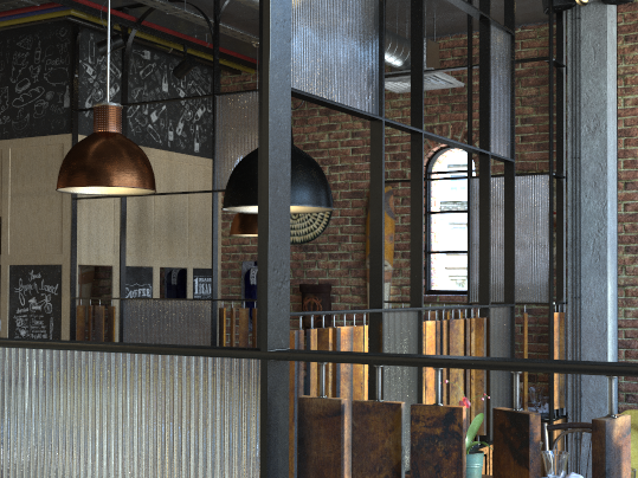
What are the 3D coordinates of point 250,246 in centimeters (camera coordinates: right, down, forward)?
(-55, 6, 832)

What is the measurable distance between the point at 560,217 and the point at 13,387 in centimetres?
448

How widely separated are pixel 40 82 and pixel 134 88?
0.71m

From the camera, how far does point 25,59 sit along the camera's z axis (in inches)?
284

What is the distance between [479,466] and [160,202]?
4.38 metres

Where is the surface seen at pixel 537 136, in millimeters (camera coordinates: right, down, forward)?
(1493, -700, 7220)

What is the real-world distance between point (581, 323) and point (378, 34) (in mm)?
2476

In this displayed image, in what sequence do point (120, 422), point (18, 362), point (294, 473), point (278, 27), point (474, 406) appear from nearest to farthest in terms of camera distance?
point (278, 27) → point (120, 422) → point (18, 362) → point (294, 473) → point (474, 406)

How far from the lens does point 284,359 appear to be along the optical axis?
122 cm

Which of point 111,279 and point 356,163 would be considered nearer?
point 111,279

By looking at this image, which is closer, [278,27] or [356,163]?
[278,27]

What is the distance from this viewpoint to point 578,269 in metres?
5.52

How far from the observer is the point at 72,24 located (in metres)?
7.00

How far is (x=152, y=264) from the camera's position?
7.66 meters

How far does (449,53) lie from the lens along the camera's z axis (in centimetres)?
757

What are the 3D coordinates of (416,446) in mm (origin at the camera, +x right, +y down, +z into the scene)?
(107, 229, 1151)

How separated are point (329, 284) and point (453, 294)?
946 mm

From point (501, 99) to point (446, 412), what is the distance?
12.4 feet

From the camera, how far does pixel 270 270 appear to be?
1.24 m

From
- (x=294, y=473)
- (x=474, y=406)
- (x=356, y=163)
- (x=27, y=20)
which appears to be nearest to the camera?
(x=294, y=473)

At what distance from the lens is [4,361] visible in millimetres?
1459

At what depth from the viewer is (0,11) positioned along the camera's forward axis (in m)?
6.35

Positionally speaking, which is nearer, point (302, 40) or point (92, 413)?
point (92, 413)
